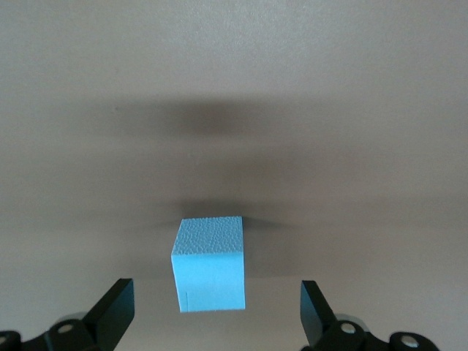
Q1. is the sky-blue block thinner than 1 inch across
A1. No

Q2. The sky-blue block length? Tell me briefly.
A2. Roughly 3.2 inches.

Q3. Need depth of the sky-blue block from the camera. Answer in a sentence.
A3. The camera is 9.0 inches from the sky-blue block.

